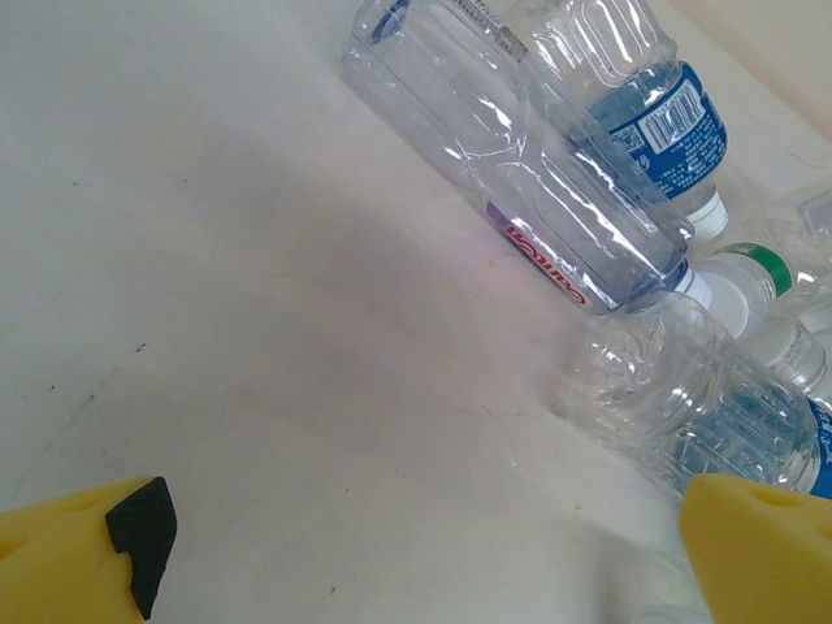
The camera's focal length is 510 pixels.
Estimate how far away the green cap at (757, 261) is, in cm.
23.3
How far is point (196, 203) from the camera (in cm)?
16.9
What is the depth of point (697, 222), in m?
0.267
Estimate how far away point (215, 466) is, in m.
0.144
